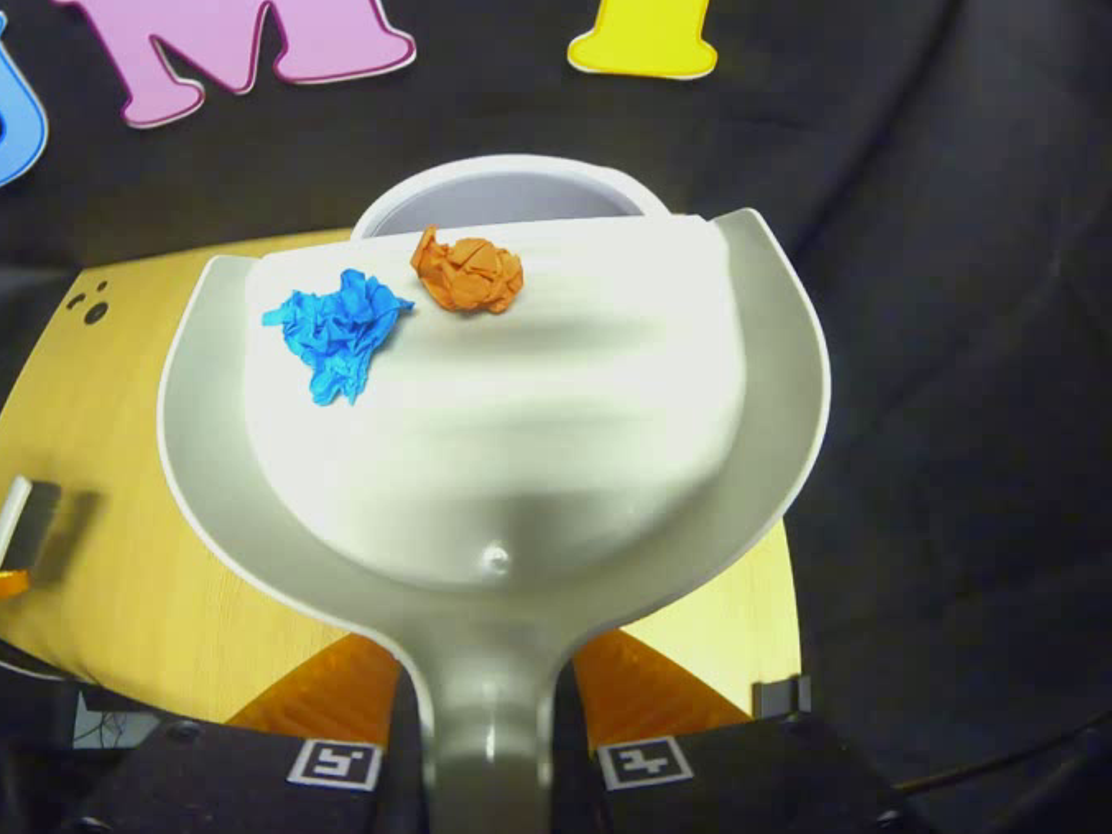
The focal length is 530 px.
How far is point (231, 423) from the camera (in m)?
0.16
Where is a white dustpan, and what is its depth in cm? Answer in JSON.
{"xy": [499, 435], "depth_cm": 16.4}
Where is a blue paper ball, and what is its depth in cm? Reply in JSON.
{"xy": [338, 328], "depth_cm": 17.7}
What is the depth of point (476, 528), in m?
0.15
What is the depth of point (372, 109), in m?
0.41
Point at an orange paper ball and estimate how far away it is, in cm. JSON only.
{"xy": [467, 268], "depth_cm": 17.5}
